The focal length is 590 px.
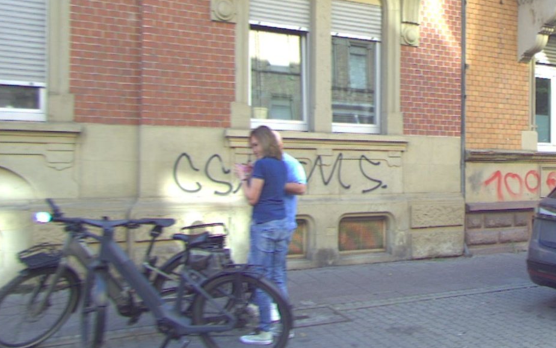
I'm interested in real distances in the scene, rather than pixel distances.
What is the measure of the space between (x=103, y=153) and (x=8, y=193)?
3.25 ft

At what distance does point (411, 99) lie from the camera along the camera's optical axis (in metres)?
8.37

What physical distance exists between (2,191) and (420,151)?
5.14 metres

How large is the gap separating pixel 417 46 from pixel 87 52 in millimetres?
4305

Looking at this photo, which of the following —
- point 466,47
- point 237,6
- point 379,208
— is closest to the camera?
point 237,6

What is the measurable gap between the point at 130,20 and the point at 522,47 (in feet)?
19.1

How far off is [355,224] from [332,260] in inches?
24.6

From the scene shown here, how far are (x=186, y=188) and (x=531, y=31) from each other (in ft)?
18.4

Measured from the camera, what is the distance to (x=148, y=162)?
7213 mm

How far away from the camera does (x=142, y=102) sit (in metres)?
7.15

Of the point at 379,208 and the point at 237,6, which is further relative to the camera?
the point at 379,208

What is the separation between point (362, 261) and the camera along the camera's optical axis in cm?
796

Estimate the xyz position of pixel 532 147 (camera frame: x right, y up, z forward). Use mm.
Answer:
(4089, 400, 9019)

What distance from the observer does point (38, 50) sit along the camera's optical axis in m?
7.09

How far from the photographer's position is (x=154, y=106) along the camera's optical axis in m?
7.20

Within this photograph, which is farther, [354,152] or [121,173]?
[354,152]

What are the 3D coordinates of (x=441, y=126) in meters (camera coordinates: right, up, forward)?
(2.41, 0.68, 8.50)

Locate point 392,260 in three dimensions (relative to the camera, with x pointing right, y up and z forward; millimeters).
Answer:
(1574, -1148, 8036)

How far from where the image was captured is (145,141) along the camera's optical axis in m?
7.17

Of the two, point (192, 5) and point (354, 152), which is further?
point (354, 152)

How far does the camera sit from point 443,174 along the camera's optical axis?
856 centimetres

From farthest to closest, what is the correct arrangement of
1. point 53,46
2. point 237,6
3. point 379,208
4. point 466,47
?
point 466,47 > point 379,208 > point 237,6 > point 53,46

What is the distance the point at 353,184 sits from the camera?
8062mm
